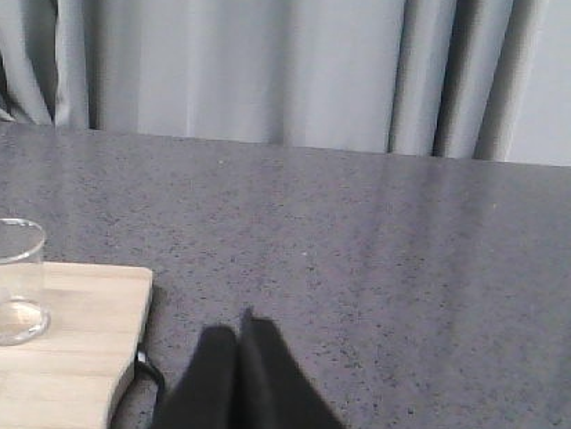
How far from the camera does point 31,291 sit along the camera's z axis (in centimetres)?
39.8

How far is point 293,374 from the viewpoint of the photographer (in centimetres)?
9.5

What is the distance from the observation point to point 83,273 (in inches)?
18.38

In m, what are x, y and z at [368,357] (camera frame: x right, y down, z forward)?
(0.053, 0.092, 0.448)

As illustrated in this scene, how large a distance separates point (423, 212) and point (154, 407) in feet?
1.17

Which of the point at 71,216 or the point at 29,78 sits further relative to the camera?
the point at 29,78

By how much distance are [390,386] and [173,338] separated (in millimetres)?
140

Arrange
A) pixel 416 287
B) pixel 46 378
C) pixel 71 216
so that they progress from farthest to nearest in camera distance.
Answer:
pixel 71 216
pixel 416 287
pixel 46 378

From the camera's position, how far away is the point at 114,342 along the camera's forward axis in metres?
0.41

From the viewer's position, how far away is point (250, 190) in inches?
25.85

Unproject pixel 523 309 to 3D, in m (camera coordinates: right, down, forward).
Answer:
(0.175, 0.070, 0.519)

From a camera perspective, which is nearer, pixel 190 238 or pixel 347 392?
pixel 347 392

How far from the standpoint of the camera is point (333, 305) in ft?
1.63

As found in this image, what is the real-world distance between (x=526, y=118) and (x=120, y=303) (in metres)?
0.52

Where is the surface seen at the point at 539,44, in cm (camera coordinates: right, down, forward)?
(26.6, -17.8, 72.6)

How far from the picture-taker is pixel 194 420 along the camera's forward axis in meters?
0.08

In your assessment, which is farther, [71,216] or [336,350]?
[71,216]

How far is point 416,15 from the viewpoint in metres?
0.72

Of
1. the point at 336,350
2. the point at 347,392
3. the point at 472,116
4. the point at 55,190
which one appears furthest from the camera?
the point at 472,116

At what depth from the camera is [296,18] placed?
73.1 cm

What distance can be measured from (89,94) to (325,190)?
300mm

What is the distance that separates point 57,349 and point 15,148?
14.40 inches

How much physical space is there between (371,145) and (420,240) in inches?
8.06
